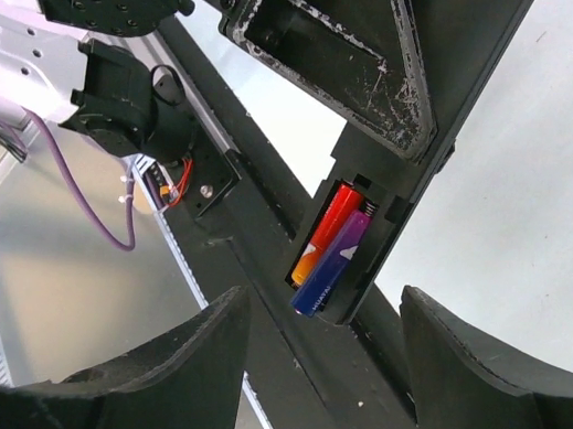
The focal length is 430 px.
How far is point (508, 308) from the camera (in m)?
0.328
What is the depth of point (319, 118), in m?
0.435
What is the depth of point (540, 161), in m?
0.333
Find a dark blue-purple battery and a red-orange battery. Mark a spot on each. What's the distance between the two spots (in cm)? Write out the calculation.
Dark blue-purple battery: at (319, 283), depth ≈ 15.6 cm
Red-orange battery: at (347, 201), depth ≈ 15.7 cm
Offset in the image plane ≈ 3.2 cm
Depth offset = 15.7 − 15.6 = 0.1 cm
Straight-line distance = √(offset in the image plane² + depth offset²) = √(3.2² + 0.1²) = 3.2 cm
